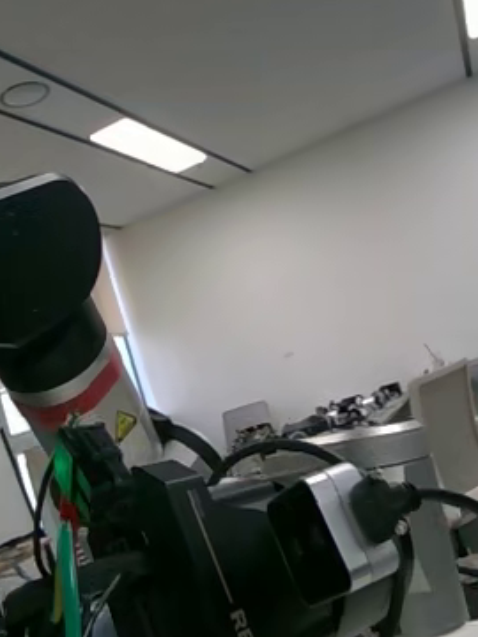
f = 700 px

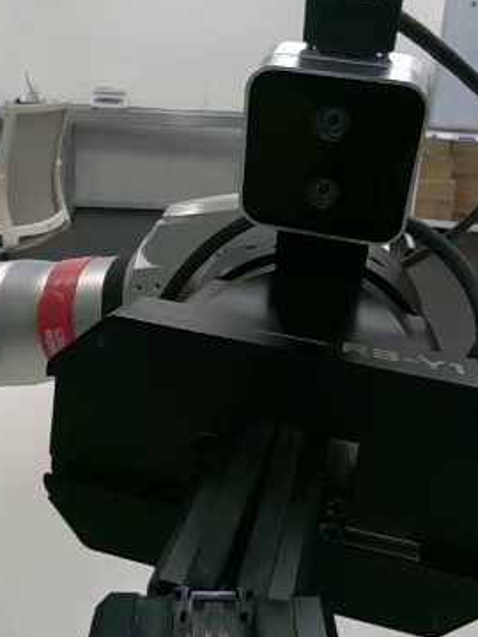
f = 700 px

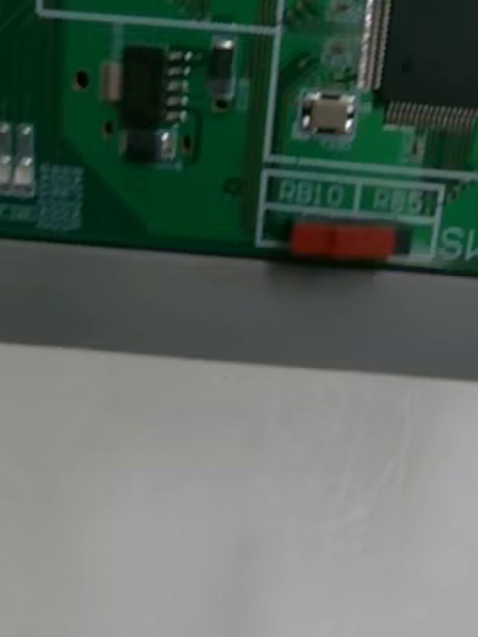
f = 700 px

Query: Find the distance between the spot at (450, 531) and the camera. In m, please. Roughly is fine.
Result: about 0.2 meters
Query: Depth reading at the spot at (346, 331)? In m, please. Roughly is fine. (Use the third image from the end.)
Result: about 5.0 meters
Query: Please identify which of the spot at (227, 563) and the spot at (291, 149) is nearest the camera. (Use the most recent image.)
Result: the spot at (291, 149)
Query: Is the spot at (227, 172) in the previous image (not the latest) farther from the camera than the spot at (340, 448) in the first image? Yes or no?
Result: yes
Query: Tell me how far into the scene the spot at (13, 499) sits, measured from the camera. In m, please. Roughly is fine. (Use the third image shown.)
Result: about 0.2 meters
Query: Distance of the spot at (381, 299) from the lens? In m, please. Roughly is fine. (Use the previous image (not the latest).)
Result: about 0.2 meters
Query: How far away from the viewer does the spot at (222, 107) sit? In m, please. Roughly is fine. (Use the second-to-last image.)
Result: about 4.7 meters
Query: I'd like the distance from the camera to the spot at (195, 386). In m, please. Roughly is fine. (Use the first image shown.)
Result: about 5.5 meters
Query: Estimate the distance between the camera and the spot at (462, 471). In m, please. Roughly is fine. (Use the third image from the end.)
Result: about 2.9 meters
